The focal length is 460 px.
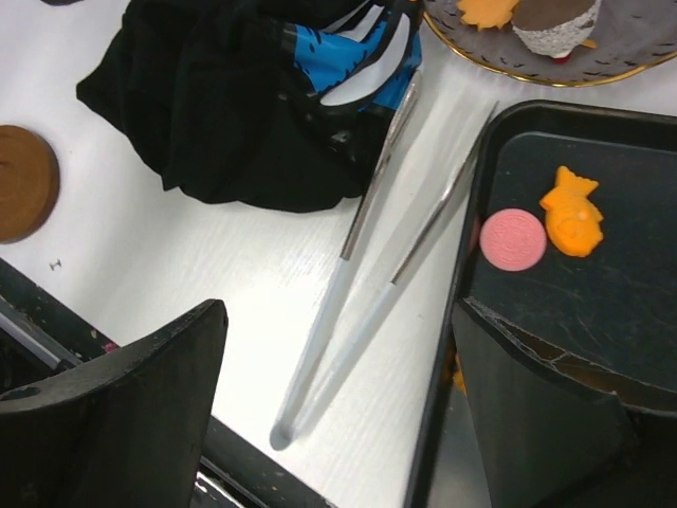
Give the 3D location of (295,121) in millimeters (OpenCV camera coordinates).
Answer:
(-30, -93, 321)

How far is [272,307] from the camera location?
1.179 ft

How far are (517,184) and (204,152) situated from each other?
0.740 ft

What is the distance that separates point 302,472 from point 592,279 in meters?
0.252

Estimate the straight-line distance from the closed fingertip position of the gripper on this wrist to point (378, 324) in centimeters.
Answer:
19.8

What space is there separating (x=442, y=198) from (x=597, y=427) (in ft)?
0.942

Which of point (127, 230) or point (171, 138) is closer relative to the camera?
point (171, 138)

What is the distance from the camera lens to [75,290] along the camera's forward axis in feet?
1.302

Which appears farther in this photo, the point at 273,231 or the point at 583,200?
the point at 273,231

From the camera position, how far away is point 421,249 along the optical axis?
0.342m

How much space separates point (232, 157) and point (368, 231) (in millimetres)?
114

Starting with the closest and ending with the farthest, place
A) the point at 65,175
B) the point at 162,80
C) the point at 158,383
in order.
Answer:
1. the point at 158,383
2. the point at 162,80
3. the point at 65,175

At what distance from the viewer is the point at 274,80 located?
11.92 inches

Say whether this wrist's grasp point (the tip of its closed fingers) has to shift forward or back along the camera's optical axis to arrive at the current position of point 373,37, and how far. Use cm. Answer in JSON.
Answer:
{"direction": "forward", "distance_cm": 13.0}

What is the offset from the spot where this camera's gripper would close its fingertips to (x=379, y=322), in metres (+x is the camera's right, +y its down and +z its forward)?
(0.030, 0.034, 0.192)

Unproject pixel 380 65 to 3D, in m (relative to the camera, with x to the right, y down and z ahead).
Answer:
(0.027, -0.120, 0.290)

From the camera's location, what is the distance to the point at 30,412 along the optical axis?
0.191ft

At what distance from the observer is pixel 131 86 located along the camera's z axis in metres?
0.365

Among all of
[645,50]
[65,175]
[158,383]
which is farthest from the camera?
[65,175]

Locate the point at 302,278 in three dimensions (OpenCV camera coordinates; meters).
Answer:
(-0.028, 0.019, 0.357)

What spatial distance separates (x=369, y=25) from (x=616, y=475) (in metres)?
0.292

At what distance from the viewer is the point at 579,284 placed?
0.316 meters

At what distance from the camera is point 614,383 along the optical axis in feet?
0.262

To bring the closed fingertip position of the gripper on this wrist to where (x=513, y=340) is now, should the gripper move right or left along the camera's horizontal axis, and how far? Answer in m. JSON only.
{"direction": "right", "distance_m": 0.040}

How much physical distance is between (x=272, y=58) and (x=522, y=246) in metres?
0.211

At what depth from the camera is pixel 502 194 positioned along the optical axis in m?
0.334

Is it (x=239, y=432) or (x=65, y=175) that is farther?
(x=65, y=175)
